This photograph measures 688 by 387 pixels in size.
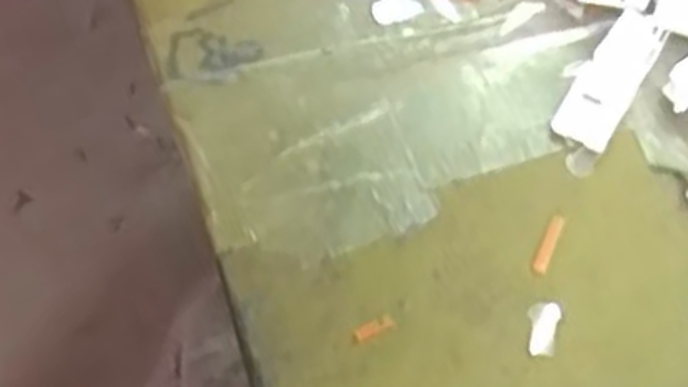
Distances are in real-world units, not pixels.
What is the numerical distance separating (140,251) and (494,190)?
908mm

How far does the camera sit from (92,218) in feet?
4.059

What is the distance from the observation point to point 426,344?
32.3cm

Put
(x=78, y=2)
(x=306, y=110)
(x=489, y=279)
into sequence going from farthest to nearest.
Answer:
(x=78, y=2) > (x=306, y=110) > (x=489, y=279)

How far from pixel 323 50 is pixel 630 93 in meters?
0.108

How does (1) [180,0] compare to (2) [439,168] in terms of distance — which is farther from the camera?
(1) [180,0]

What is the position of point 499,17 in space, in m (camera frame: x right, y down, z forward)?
(0.056, -0.064, 0.395)

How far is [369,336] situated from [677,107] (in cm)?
13.4

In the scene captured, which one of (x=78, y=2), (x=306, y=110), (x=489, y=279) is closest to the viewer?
(x=489, y=279)

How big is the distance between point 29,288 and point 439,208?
0.932 meters

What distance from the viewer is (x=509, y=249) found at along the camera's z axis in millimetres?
340

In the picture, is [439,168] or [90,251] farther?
[90,251]

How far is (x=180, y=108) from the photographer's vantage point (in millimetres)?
368

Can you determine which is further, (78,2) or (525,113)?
(78,2)

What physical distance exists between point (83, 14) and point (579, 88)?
1116 millimetres

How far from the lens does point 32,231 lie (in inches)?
48.41

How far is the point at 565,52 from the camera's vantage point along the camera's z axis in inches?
15.16

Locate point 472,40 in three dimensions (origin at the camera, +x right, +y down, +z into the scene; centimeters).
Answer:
(4.6, -5.5, 39.0)

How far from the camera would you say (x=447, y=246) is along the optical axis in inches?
13.41

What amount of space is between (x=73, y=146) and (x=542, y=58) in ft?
3.194

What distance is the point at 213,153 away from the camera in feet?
1.176

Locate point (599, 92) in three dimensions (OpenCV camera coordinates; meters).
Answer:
(0.087, -0.035, 0.368)

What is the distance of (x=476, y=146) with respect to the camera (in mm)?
361
